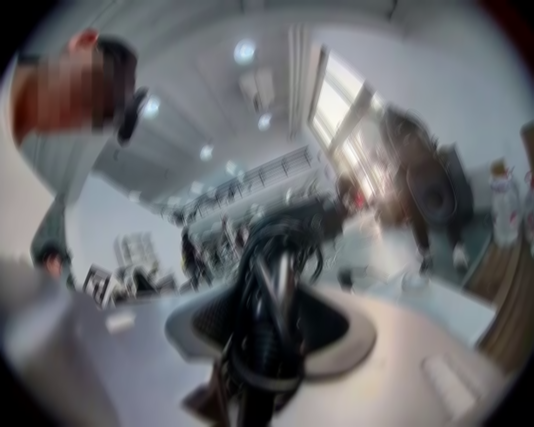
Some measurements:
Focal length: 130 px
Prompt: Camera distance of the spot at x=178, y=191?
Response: 7.15 m

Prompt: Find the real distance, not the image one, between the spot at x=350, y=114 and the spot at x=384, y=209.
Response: 2.62 m

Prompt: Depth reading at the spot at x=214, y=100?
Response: 3.98 m

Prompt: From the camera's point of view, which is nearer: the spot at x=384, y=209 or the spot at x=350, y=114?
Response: the spot at x=384, y=209

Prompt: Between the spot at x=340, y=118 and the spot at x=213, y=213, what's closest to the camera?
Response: the spot at x=340, y=118

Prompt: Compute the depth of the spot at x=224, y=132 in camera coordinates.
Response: 5.56 m

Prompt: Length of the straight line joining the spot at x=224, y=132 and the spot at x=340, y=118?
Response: 5.00 m

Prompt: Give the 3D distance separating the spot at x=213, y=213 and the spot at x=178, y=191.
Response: 3.11 m

